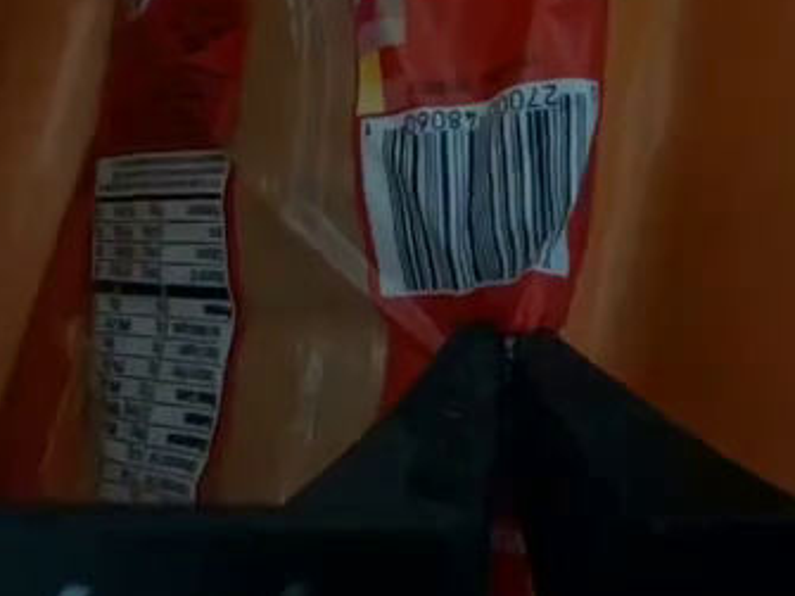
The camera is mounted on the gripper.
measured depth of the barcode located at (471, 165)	11 centimeters.
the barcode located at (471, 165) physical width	3 centimeters.
